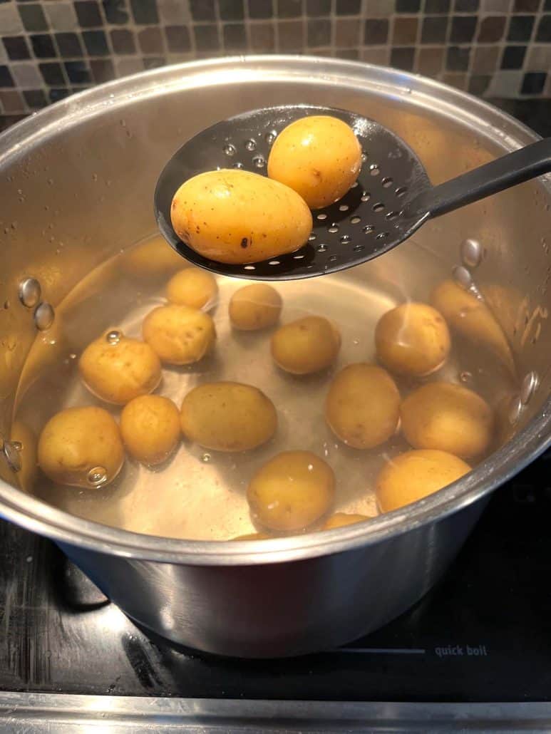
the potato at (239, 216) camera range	40cm
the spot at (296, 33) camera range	53cm
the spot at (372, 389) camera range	47cm
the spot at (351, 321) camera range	54cm
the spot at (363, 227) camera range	43cm
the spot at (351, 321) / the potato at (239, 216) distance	16cm
